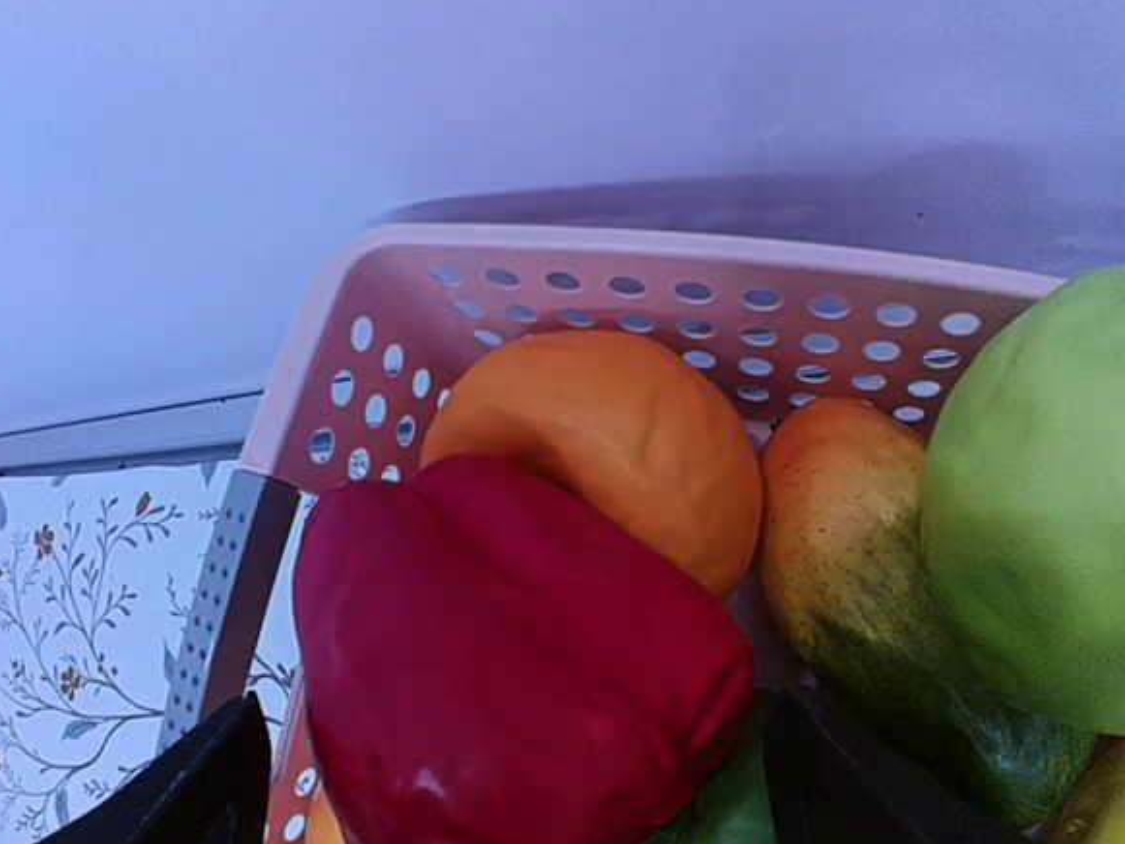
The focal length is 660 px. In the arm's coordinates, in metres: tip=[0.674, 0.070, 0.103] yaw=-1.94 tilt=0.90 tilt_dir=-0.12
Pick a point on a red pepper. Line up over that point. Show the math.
Red pepper: pixel (529, 688)
Going straight down, the gripper lands at: (517, 733)
Offset right in the picture ≈ 0.009 m
Offset up in the picture ≈ 0.008 m
Picture right, in the arm's axes = (cos(yaw), sin(yaw)) = (cos(-1.94), sin(-1.94)) = (-0.361, -0.933)
Picture up, in the arm's axes = (-sin(yaw), cos(yaw)) = (0.933, -0.361)
Move = offset right × picture right + offset up × picture up = 0.009 × (-0.361, -0.933) + 0.008 × (0.933, -0.361) = (0.004, -0.011) m
Goal = tip + move = (0.674, 0.070) + (0.004, -0.011) = (0.678, 0.059) m
Length of the move = √(0.004² + (-0.011)²) = 0.012 m
Lined up to begin with (within 0.02 m)? 0.012 < 0.02, so yes
